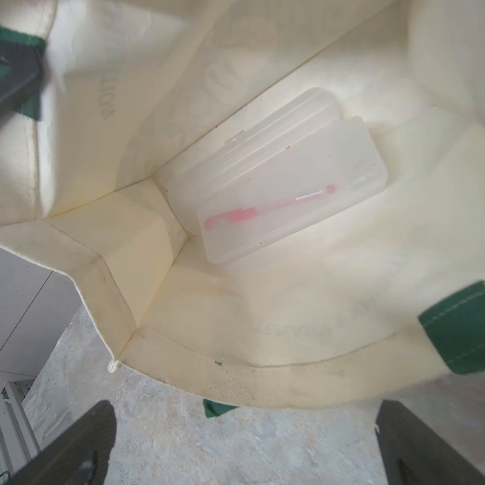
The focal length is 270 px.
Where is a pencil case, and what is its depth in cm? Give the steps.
Pixel: (277, 177)
Opposite edges: (201, 231), (366, 126)
Size in the image = sqrt((366 - 201)^2 + (231 - 126)^2) = 196 px
Real size ≈ 19.3 cm
Distance = focal length * real size / size in the image = 270 * 19.3 / 196 = 26.6 cm
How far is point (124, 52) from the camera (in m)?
0.165
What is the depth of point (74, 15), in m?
0.141
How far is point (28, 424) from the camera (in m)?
0.412
